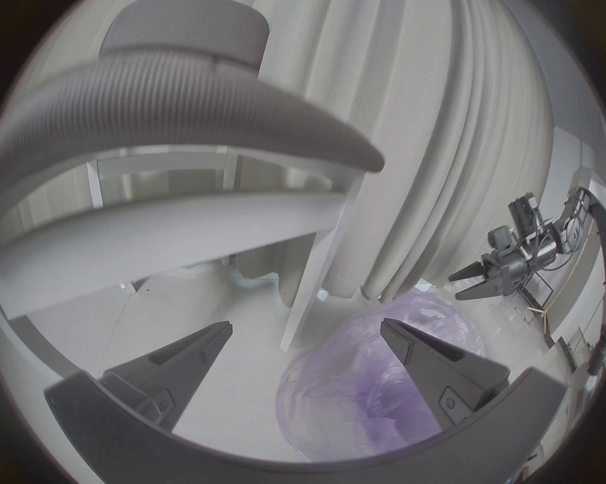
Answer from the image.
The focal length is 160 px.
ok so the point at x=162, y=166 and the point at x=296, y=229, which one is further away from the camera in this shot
The point at x=162, y=166 is farther.
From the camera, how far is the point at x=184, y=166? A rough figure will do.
The camera is 311 millimeters from the point at x=184, y=166.
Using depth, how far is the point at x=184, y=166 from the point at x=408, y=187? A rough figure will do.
About 544 millimeters, straight-line.
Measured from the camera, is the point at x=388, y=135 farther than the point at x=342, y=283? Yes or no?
No
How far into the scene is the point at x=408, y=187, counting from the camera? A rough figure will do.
Around 352 millimeters.
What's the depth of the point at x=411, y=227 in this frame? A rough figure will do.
About 426 millimeters.
